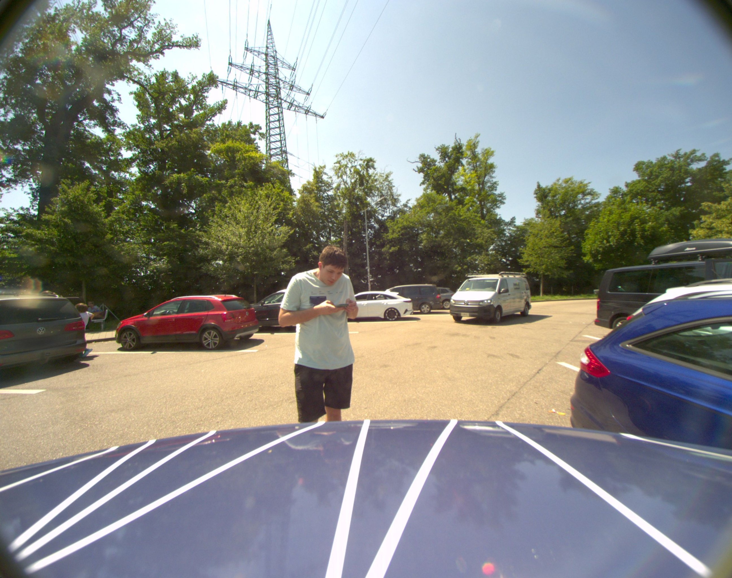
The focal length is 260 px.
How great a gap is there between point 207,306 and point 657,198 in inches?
2747

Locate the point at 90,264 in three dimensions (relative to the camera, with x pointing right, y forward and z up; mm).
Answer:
(-12982, 12057, 1285)

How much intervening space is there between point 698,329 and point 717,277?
16.3 ft

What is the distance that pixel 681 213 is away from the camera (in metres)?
43.1

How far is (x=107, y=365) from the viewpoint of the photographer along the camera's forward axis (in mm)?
6265

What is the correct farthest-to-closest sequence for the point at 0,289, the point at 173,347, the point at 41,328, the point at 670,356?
the point at 0,289, the point at 173,347, the point at 41,328, the point at 670,356

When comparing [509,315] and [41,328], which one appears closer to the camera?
[41,328]

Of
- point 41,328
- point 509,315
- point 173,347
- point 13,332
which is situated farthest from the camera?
point 509,315

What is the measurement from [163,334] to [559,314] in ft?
56.3

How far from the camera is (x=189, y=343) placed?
6.84 m

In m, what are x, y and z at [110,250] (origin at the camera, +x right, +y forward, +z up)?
(-12.68, 12.68, 2.04)

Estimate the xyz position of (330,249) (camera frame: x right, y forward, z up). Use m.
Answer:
(-3.60, 24.90, 4.12)

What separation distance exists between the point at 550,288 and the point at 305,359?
42992 millimetres

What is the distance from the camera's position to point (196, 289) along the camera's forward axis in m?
20.1

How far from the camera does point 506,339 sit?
787 centimetres

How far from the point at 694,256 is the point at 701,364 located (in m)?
6.85

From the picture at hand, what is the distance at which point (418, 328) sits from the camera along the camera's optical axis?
10431mm

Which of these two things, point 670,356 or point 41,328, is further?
point 41,328

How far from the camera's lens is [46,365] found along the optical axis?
16.9 ft

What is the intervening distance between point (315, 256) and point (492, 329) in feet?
54.0

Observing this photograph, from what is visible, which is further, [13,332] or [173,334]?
[173,334]

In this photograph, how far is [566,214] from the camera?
122 feet

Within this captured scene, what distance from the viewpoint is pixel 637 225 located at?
23441mm
